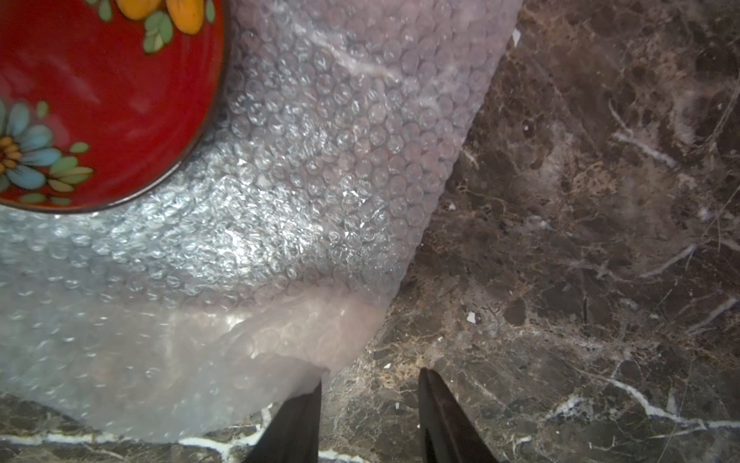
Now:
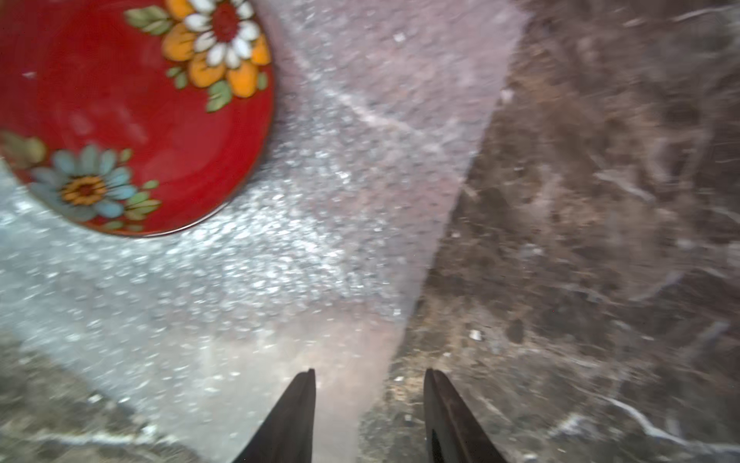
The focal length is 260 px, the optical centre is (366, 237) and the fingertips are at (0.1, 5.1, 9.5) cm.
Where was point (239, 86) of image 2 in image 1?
[182, 18]
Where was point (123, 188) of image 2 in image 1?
[43, 153]
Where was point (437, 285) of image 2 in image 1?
[430, 264]
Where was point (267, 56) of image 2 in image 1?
out of view
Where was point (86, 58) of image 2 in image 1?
out of view
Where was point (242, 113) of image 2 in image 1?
[187, 54]
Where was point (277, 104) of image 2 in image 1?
[233, 43]
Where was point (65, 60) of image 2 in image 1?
out of view
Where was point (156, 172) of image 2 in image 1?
[85, 132]
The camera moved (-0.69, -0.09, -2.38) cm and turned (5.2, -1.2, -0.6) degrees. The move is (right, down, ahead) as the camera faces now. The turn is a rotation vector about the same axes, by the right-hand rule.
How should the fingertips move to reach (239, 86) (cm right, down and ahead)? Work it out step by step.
Same point in image 1: (182, 18)
Lens distortion: small
Without the rotation = (182, 18) rotated by (-5.2, 1.2, 0.6) degrees = (204, 56)
Shift in x = 204 − 239 = -35 px
Pixels from centre = 204 − 366 = -162 px
Depth = (focal length × move right − pixels from centre × move ahead) ÷ shift = (260 × (-0.69) − (-162) × (-2.38)) ÷ (-35) = (-179.4 − 385.56) ÷ (-35) = -564.96 ÷ (-35) = 16.1 cm
Right of the camera ≈ -7.9 cm
Down from the camera ≈ -8.7 cm
Offset = (right, down, depth) − fingertips = (-7.9, -8.7, 16.1) − (0.1, 5.1, 9.5) = (-8.0, -13.8, 6.6) cm
Would closing now pinch that exact spot? no
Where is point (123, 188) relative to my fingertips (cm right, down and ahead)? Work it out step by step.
Same point in image 1: (43, 153)
Lens distortion: small
Without the rotation = (43, 153) rotated by (-5.2, 1.2, 0.6) degrees = (65, 177)
Shift in x = 65 − 123 = -58 px
Pixels from centre = 65 − 366 = -301 px
Depth = (focal length × move right − pixels from centre × move ahead) ÷ shift = (260 × (-0.69) − (-301) × (-2.38)) ÷ (-58) = (-179.4 − 716.38) ÷ (-58) = -895.78 ÷ (-58) = 15.4 cm
Right of the camera ≈ -14.4 cm
Down from the camera ≈ -2.7 cm
Offset = (right, down, depth) − fingertips = (-14.4, -2.7, 15.4) − (0.1, 5.1, 9.5) = (-14.5, -7.8, 5.9) cm
Would closing now pinch that exact spot? no
